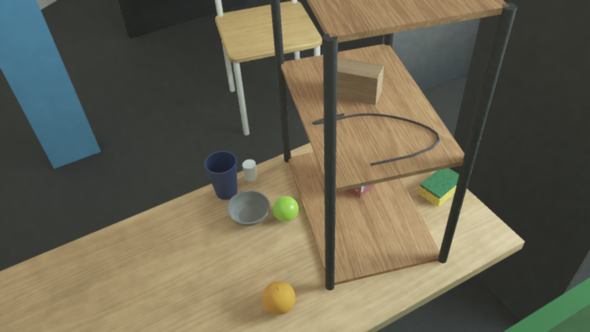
depth check: the cup at 224,180 vs the spot at 330,267, which is farther
Answer in JSON.
=> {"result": "cup at 224,180"}
What's the range from the camera to the spot at 286,74 in feet? Answer in JSON.
=> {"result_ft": 4}
Does the spot at 340,225 fall at a range of less than 2 ft from the camera? Answer in JSON.
=> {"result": false}
Okay, the sponge at 439,186 versus the spot at 148,192: which one's closer to the camera? Answer in JSON.
=> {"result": "sponge at 439,186"}
I want to know how far the spot at 182,303 is from the bowl at 248,208. Use feet. Answer in JSON.
=> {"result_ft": 1}
